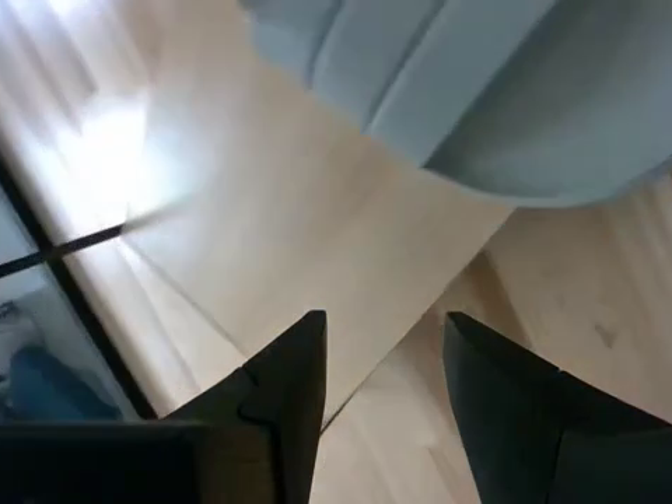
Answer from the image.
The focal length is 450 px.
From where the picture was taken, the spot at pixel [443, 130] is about 14 cm away.
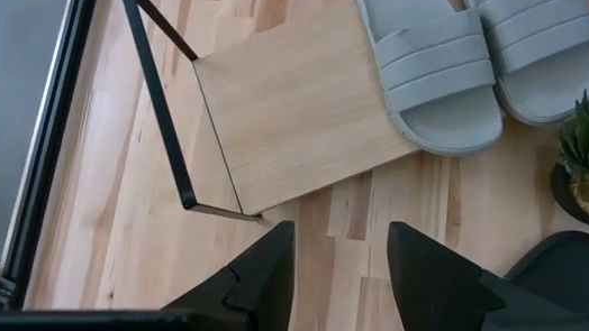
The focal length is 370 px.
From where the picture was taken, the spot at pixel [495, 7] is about 34 cm away.
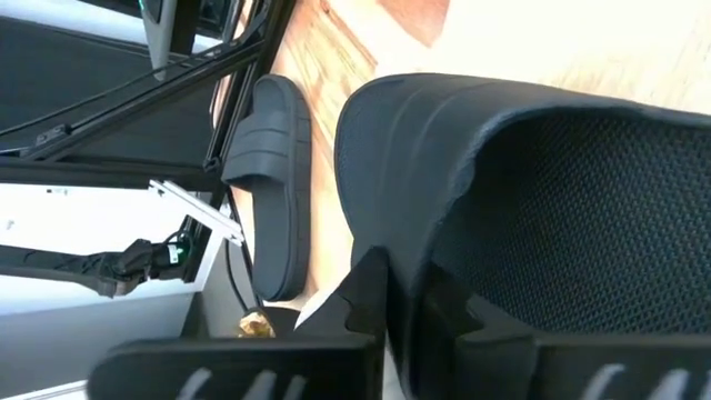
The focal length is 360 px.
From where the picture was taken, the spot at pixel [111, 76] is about 256 cm away.
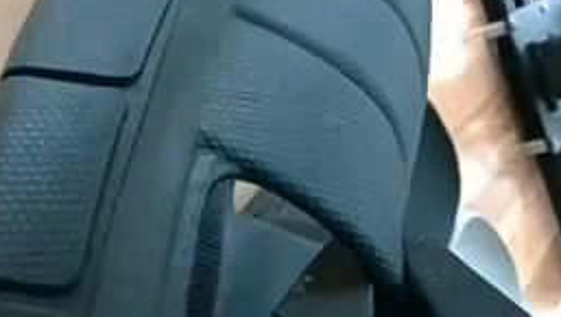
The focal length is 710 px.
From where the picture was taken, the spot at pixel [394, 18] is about 10 cm away.
